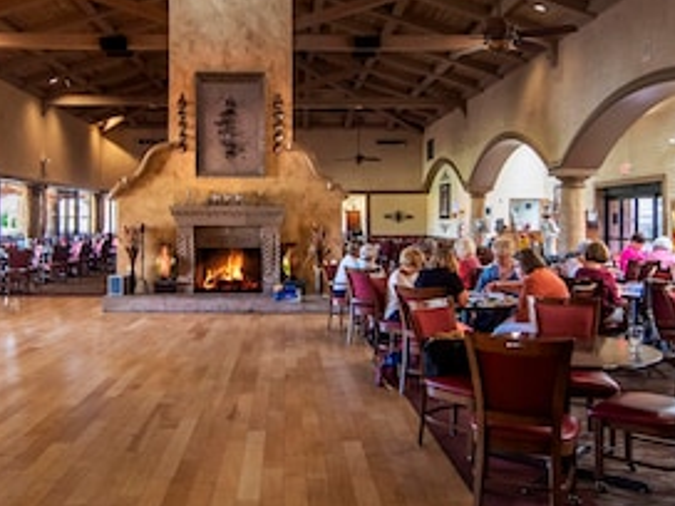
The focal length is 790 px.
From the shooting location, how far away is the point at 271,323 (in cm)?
1031

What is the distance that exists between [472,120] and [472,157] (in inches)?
38.5

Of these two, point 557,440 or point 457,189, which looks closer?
point 557,440

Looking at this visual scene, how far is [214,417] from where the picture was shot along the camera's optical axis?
18.1 feet

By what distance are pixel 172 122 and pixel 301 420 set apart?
24.2 ft

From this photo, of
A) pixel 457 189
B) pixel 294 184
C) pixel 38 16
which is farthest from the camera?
pixel 457 189

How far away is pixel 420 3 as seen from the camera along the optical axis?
1441cm

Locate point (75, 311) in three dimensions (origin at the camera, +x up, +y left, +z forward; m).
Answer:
(-0.83, 3.89, 11.81)

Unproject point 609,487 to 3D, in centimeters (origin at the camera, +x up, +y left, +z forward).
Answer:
(-119, -139, 423)

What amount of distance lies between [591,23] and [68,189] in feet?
51.1

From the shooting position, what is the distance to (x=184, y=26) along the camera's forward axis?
460 inches

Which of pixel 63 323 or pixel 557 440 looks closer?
pixel 557 440

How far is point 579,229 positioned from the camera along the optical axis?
13.0m

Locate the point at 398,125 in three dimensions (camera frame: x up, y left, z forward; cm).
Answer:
(419, -195, 2535)

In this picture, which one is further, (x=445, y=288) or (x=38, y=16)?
(x=38, y=16)

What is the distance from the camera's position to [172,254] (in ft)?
39.6

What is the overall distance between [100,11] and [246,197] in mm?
5707

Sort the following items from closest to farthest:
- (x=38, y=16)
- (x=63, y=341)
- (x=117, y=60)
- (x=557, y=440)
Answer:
(x=557, y=440) → (x=63, y=341) → (x=38, y=16) → (x=117, y=60)

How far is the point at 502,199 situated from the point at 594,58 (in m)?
9.62

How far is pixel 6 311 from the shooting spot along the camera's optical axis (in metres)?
11.8

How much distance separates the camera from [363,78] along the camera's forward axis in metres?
20.1

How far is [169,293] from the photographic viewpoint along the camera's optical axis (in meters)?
11.9

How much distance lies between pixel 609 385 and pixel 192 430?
8.42 feet
